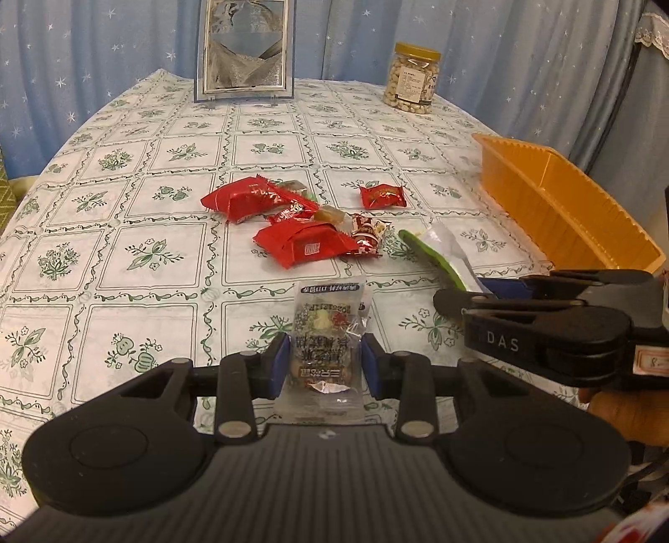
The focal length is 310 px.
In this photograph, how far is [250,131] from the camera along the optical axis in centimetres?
38.5

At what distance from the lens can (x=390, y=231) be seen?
0.278m

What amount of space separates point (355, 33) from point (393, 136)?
1.604 ft

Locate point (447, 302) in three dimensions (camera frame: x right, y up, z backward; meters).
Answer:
(0.082, -0.026, -0.200)

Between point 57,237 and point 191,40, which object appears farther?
point 191,40

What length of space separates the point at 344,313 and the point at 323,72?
2.474 ft

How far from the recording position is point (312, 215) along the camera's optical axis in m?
0.249

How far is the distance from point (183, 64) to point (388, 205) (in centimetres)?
67.7

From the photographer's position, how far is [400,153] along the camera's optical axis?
40.0 cm

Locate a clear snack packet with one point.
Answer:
(328,330)

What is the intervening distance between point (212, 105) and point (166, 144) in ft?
0.508

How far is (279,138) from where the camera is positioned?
379 millimetres

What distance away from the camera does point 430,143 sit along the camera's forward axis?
17.29 inches

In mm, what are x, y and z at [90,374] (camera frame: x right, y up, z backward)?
(-146, -69, -145)

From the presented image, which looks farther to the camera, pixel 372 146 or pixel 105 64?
pixel 105 64

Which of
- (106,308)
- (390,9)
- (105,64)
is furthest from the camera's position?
(390,9)

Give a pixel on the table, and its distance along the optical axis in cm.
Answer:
[126,259], 21.4 cm

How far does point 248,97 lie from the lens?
0.495 m

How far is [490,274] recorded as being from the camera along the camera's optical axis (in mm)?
254
